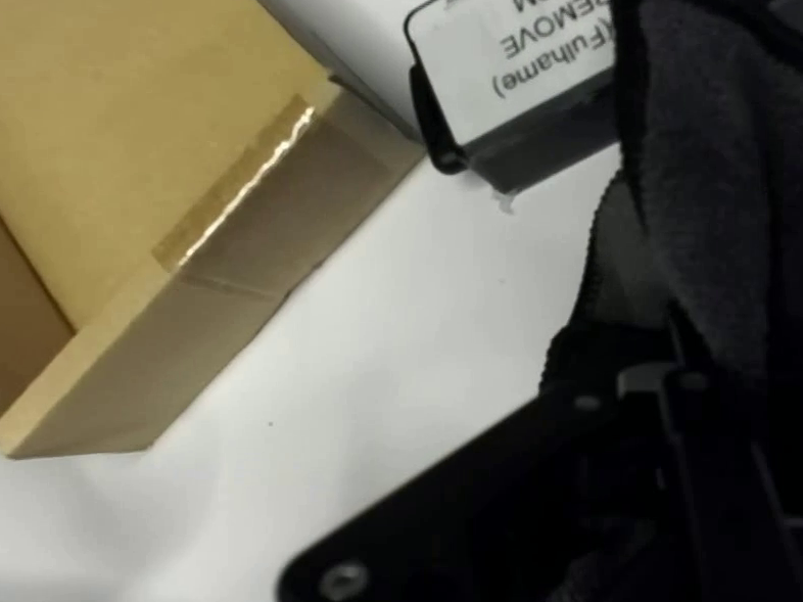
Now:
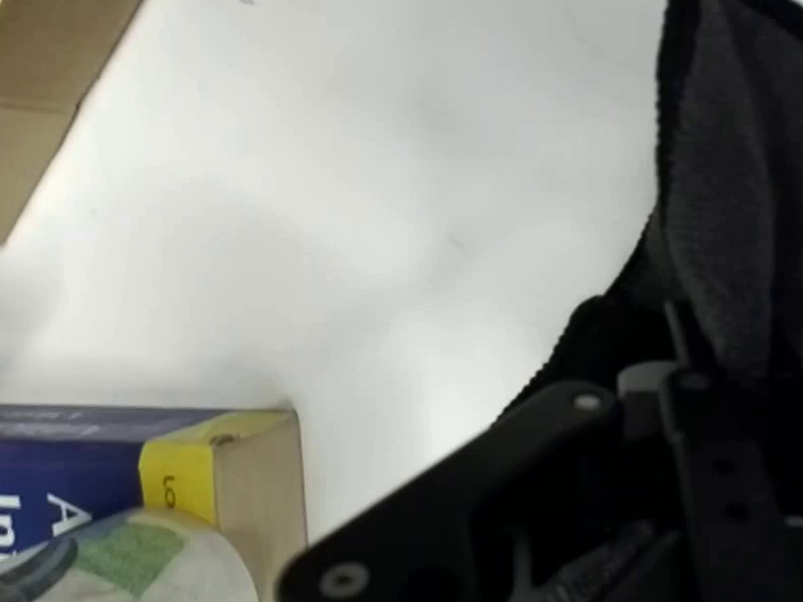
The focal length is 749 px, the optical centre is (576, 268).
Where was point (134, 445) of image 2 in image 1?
out of view
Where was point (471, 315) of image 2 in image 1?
out of view
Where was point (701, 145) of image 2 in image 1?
moved
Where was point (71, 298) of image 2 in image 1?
[213, 528]
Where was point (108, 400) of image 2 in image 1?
out of view
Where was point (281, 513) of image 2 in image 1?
out of view
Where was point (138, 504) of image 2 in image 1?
out of view
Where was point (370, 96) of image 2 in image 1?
hidden
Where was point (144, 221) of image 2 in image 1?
[333, 441]
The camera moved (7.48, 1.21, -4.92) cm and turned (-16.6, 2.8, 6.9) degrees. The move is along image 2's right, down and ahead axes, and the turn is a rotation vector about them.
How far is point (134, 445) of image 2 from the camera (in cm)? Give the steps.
Same point in image 1: out of view, so can't triangulate
Depth ~ 22.2 cm
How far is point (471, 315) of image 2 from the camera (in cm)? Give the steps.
Same point in image 1: out of view, so can't triangulate
Depth ~ 24.0 cm
